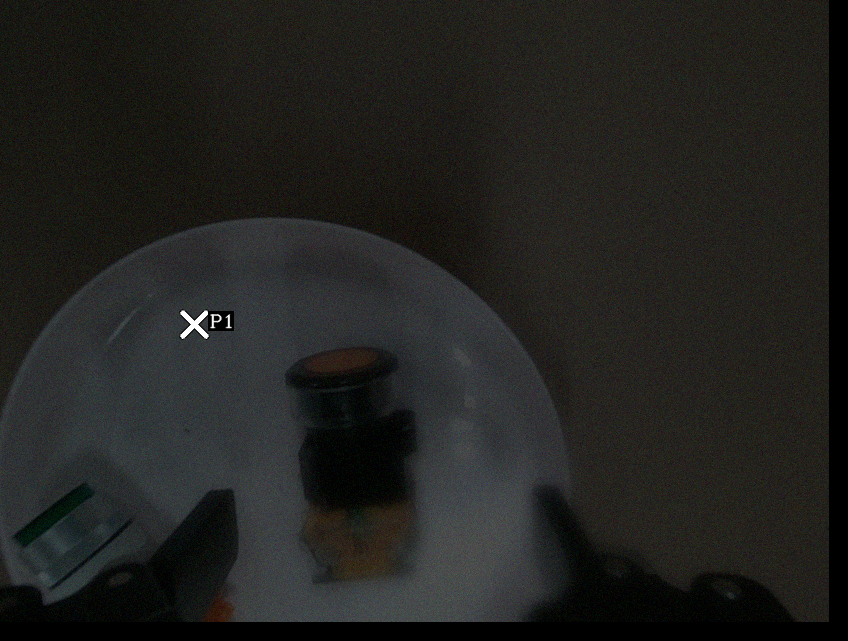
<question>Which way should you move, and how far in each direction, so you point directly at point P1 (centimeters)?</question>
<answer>left by 6.3 and up by 5.5</answer>
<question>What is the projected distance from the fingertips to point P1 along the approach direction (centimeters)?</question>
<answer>1.0</answer>
